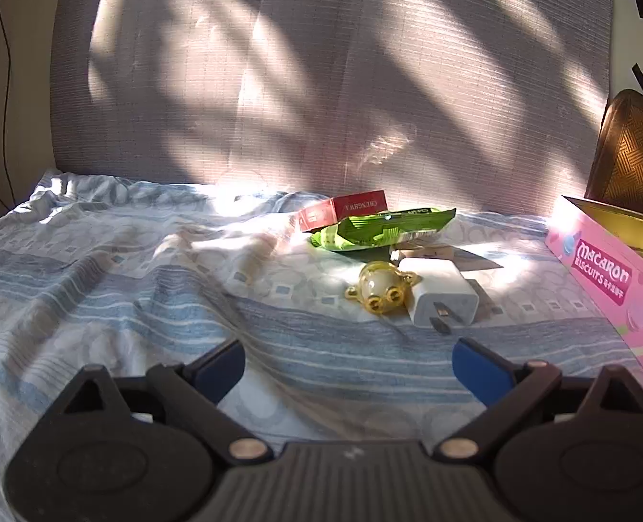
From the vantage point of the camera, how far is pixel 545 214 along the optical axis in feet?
1.42

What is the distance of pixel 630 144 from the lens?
35.2 centimetres

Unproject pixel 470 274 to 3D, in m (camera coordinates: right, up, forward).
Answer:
(0.141, -0.013, 0.318)

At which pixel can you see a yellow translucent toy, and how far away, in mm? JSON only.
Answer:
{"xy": [380, 287], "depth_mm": 238}

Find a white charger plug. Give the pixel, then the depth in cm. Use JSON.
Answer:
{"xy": [440, 296], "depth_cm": 23.3}

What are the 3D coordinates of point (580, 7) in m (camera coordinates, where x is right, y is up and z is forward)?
(0.339, 0.347, 0.289)

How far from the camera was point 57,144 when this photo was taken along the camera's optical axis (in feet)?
1.30

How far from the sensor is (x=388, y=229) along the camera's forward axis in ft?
0.85

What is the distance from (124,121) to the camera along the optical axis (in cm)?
39.1

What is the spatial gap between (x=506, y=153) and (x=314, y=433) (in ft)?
1.34

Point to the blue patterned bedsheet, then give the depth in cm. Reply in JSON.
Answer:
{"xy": [105, 275], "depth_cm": 26.3}

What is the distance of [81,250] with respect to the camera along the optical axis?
11.44 inches

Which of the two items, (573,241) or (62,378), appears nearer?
(62,378)

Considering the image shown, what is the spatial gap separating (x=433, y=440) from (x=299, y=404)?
69 millimetres

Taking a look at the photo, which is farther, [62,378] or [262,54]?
[262,54]

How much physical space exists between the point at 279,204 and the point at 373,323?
219 mm

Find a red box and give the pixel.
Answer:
(344,211)

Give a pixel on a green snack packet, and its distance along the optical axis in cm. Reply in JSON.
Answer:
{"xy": [383, 229], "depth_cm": 25.9}

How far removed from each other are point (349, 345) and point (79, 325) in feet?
0.60

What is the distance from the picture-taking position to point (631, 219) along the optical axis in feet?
1.27

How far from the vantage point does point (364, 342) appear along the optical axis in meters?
0.22

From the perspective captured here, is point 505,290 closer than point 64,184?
Yes
